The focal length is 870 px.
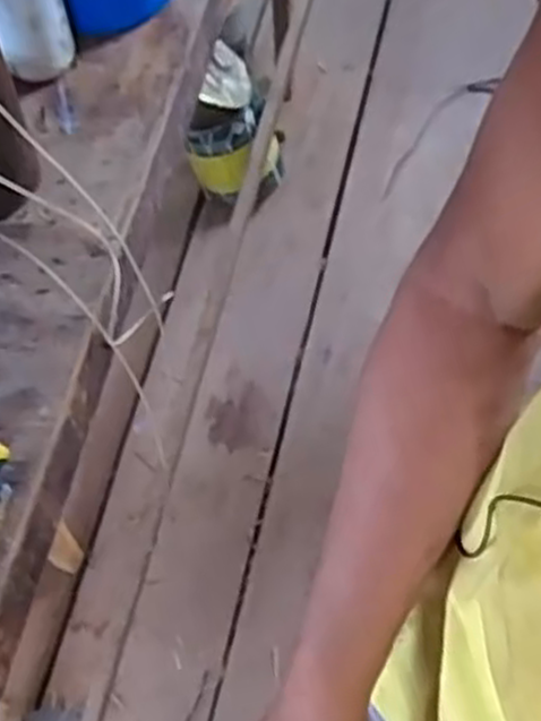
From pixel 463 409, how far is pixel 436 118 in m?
1.318

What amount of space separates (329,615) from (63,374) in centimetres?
33.9

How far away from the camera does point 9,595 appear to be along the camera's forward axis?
0.645 meters

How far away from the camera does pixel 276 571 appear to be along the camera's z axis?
1299mm

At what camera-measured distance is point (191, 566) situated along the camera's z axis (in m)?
1.303

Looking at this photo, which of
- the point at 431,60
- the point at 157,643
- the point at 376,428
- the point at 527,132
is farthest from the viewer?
the point at 431,60

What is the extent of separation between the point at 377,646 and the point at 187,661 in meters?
0.854

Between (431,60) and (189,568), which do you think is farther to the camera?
(431,60)

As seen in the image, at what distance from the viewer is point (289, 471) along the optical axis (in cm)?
143.1

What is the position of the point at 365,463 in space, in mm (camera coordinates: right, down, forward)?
(47, 51, 434)

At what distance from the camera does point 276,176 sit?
1.536 m

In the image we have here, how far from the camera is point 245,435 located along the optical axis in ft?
4.740

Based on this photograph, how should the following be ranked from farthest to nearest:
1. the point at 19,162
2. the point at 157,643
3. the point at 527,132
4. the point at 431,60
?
the point at 431,60, the point at 157,643, the point at 19,162, the point at 527,132

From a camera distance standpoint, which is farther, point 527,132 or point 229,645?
point 229,645

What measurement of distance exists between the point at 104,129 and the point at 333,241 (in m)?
0.763

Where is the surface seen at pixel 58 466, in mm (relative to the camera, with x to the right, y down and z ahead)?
(-176, 88, 710)

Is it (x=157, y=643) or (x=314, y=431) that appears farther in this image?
(x=314, y=431)

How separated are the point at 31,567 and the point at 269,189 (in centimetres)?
99.2

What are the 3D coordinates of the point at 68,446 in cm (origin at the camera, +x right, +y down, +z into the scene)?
(-16.9, 7.2, 71.8)

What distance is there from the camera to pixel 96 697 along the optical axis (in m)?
1.077

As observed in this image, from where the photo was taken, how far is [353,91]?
172.9cm

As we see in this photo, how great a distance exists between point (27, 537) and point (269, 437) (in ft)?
2.663

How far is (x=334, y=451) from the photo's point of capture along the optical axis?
1448 millimetres
